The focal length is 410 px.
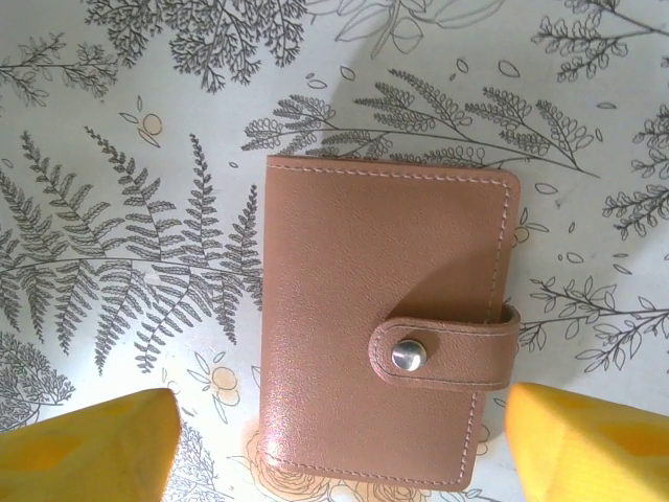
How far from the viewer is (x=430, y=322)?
0.379ft

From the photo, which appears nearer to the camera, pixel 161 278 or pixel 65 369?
pixel 161 278

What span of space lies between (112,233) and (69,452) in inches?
4.29

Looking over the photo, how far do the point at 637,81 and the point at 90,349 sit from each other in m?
0.219

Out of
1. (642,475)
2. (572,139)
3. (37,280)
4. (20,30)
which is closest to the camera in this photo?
(642,475)

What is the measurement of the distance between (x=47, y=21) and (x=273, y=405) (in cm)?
15.7

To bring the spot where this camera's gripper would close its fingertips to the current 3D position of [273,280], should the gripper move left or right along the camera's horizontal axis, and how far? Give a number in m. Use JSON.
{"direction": "left", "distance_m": 0.021}

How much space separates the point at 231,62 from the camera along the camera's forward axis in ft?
0.441

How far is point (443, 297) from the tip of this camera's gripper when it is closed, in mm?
45

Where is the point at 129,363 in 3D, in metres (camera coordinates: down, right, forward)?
(0.048, -0.088, 0.172)

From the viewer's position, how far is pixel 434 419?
0.130 meters

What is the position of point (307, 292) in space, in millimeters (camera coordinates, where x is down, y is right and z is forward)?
(13, -9, 124)

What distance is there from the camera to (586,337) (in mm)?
131

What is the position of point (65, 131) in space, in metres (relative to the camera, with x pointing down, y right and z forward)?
(-0.045, -0.103, 0.153)

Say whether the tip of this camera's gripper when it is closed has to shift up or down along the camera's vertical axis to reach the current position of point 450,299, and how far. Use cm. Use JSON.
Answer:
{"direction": "up", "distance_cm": 2.1}

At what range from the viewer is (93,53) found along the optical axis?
144mm

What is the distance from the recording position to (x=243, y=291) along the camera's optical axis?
0.153 m

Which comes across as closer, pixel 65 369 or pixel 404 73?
pixel 404 73

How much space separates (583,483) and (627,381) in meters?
0.084

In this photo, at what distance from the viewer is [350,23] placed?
124 mm

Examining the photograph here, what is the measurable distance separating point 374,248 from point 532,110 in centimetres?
6.2

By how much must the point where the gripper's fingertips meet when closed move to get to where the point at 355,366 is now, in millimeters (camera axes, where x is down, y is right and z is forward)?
(0, 4, 32)

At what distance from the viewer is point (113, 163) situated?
0.498 feet

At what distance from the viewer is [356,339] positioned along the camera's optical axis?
12.4cm

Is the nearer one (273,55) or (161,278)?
(273,55)

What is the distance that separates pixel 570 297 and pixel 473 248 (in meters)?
0.041

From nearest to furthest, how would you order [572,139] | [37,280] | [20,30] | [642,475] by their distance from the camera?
[642,475]
[572,139]
[20,30]
[37,280]
